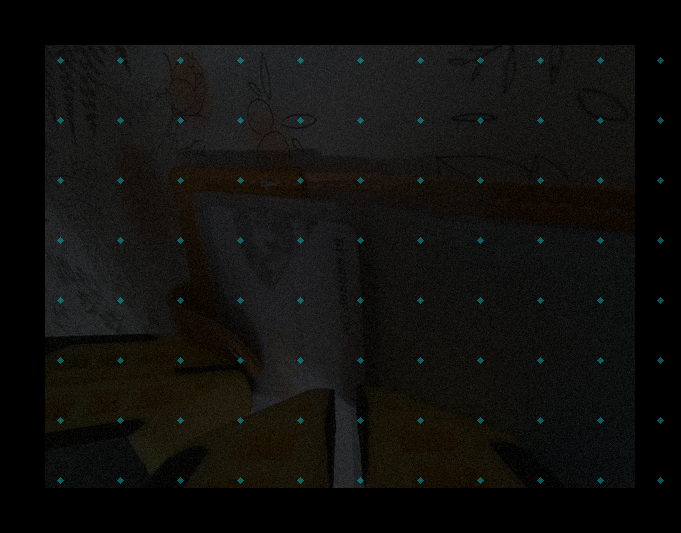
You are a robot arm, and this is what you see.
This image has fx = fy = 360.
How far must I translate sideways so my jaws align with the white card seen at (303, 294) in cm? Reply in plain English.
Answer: About 1.1 cm left.
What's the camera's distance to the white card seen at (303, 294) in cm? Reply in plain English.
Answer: 9.4 cm, roughly.
